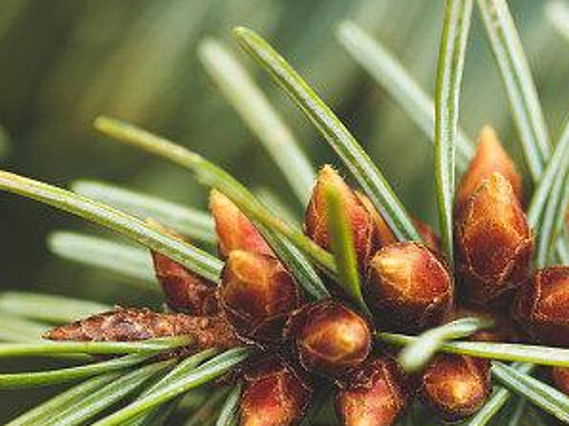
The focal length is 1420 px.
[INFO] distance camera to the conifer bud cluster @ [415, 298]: 8.7 cm
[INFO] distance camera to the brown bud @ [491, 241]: 8.9 cm
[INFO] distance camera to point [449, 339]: 8.9 cm
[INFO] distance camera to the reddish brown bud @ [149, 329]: 8.9 cm
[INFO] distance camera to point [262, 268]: 8.6 cm
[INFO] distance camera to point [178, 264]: 9.1 cm
